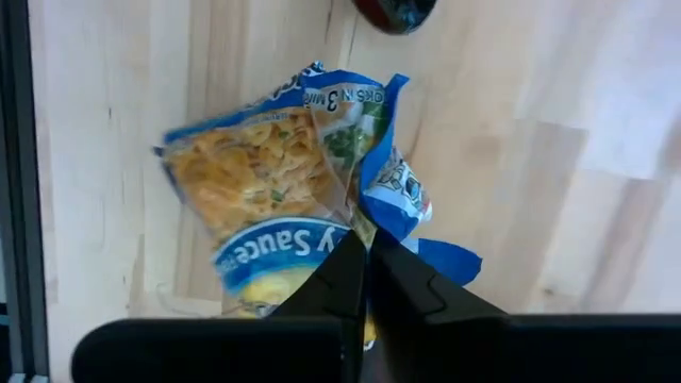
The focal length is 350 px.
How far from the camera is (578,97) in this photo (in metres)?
0.172

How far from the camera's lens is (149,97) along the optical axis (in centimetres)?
16.5

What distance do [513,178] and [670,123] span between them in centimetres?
8.5

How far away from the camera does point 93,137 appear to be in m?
0.169

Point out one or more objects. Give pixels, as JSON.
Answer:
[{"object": "packet", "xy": [385, 202]}]

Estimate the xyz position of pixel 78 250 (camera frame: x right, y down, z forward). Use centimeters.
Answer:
(-14.0, 3.3, 18.4)

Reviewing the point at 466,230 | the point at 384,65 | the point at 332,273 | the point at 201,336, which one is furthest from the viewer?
the point at 466,230

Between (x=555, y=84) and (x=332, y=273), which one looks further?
(x=555, y=84)

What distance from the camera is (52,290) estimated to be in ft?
0.621

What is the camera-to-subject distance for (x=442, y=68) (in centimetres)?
16.6

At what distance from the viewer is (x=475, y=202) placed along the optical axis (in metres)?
0.185

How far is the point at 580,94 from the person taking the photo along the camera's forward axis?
172mm

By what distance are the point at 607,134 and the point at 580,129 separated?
0.015 meters

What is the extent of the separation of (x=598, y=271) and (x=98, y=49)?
0.289 m

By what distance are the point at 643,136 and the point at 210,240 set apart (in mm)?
235

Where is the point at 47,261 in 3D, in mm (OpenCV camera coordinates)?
(-157, 39, 184)

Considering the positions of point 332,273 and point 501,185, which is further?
point 501,185

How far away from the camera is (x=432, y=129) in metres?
0.174
